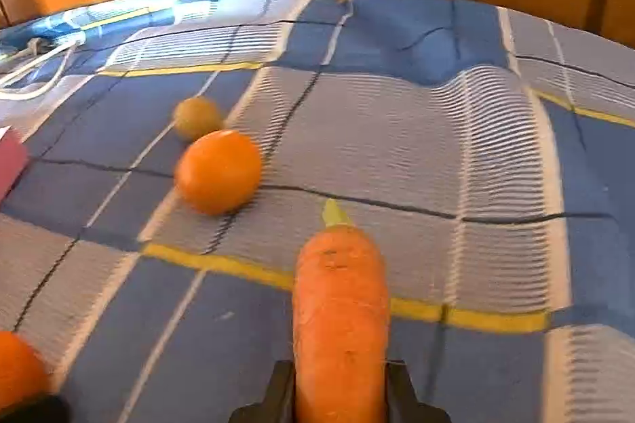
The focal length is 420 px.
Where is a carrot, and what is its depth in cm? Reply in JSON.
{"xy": [341, 297], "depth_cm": 11.6}
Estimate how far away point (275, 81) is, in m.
0.245
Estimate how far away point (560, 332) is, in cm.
12.6
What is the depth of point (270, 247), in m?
0.166
